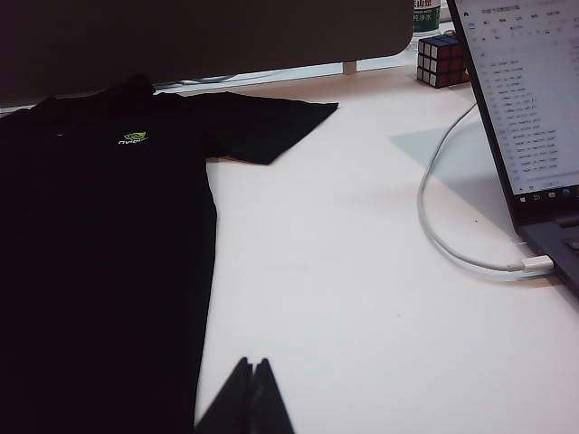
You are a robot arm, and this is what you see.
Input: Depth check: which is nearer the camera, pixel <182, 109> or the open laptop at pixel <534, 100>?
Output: The open laptop at pixel <534, 100>.
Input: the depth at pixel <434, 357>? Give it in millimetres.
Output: 237 mm.
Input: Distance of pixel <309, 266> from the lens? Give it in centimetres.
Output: 31.2 cm.
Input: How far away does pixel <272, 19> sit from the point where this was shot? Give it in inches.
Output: 25.2 in.
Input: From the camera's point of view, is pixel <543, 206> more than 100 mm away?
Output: Yes.
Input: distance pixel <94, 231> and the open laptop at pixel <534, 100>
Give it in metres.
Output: 0.361 m.
